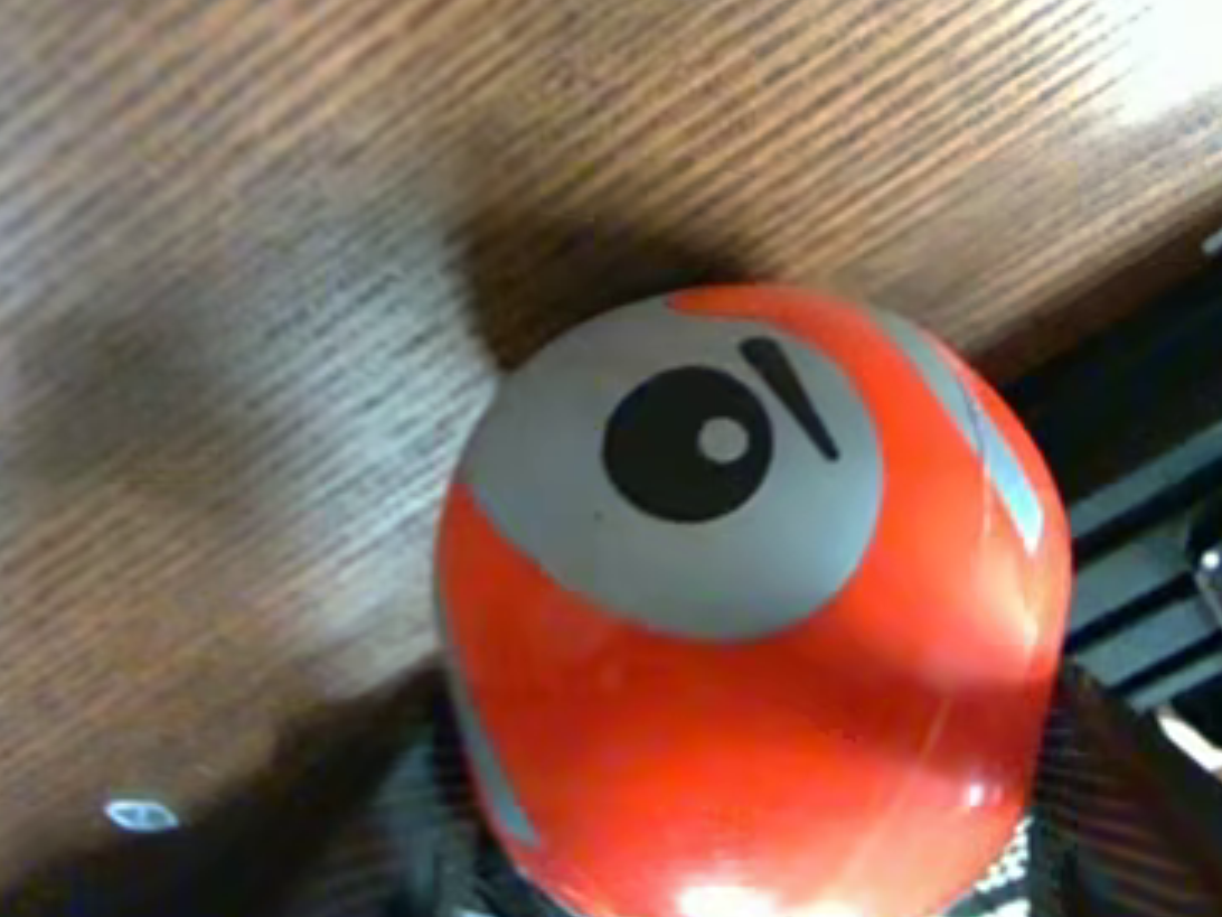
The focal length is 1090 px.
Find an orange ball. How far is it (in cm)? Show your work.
Position in the image: (750, 552)
Edge pixels: (441, 611), (1062, 611)
Apparent size = 1062 - 441 = 621 px
Real size ≈ 5.0 cm
Depth = focal length × real size / apparent size = 1090 × 5.0 / 621 = 8.8 cm
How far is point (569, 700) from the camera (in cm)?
7.9
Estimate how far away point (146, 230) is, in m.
0.094
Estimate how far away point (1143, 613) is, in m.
0.140
